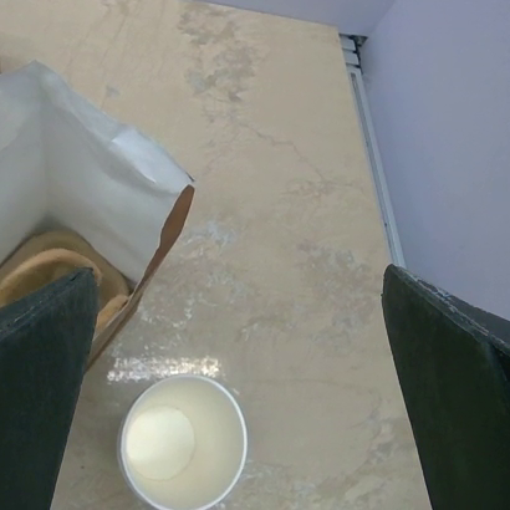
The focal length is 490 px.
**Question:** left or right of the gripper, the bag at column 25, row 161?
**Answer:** left

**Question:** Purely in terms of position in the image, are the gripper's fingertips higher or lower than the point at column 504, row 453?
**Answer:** higher

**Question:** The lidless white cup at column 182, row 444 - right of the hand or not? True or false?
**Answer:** false

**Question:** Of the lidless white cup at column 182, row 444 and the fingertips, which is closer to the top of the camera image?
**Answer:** the fingertips

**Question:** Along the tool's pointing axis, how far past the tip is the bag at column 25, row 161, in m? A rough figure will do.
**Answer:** roughly 0.16 meters

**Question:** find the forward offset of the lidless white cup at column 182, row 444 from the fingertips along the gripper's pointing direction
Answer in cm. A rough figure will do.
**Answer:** roughly 4 centimeters

